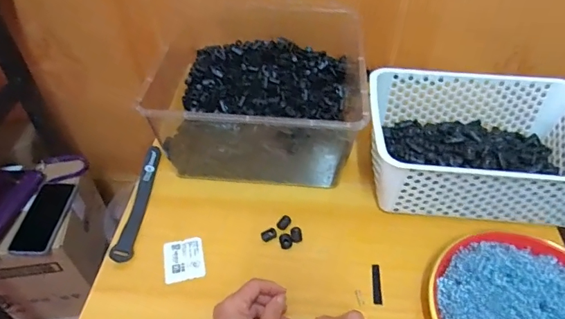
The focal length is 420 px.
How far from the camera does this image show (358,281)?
523 mm

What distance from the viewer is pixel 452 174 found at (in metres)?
0.512

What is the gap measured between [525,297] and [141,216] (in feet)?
1.616

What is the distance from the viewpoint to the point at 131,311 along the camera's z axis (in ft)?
1.668

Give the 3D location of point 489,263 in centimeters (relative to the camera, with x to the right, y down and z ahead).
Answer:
(25.0, 12.5, 50.9)

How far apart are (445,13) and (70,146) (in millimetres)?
893

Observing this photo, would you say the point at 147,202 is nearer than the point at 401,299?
No

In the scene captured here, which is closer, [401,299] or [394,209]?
[401,299]

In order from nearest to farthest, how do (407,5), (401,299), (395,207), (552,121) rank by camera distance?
(401,299) < (395,207) < (552,121) < (407,5)

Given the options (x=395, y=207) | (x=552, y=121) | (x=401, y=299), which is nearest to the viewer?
(x=401, y=299)

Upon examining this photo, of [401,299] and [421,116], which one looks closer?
[401,299]

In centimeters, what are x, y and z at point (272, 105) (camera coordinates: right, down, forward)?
(-1.7, -8.9, 70.0)

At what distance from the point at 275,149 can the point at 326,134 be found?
0.083m

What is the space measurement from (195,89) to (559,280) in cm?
56.5

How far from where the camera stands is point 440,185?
20.77 inches

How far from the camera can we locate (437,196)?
0.548 metres

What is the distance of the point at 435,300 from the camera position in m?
0.476

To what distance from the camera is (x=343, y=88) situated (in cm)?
70.0

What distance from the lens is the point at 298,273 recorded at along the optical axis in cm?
53.5

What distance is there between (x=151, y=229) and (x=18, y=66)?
0.521 metres

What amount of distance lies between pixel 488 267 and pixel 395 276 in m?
0.109

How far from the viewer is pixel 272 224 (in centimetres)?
56.9

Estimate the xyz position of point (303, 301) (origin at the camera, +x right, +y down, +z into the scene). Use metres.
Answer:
(0.026, 0.172, 0.511)
